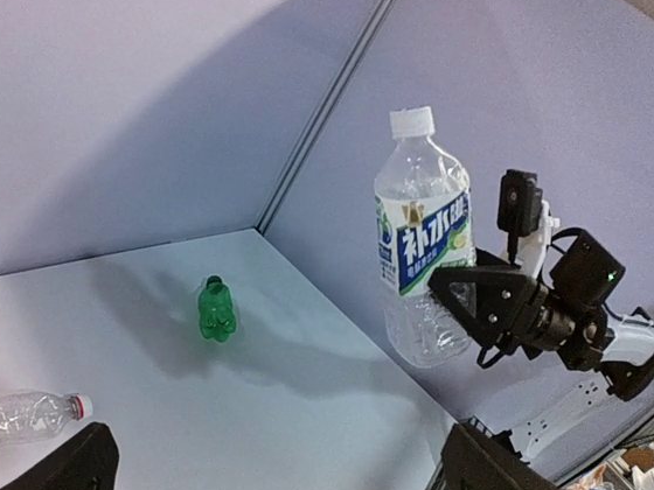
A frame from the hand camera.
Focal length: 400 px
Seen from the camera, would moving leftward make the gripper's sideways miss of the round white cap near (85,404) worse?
no

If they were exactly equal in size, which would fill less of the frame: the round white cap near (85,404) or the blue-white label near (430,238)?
the round white cap

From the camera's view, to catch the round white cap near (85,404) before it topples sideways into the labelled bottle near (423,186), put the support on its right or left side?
right

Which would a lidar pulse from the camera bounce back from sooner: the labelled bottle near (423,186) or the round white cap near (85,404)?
the labelled bottle

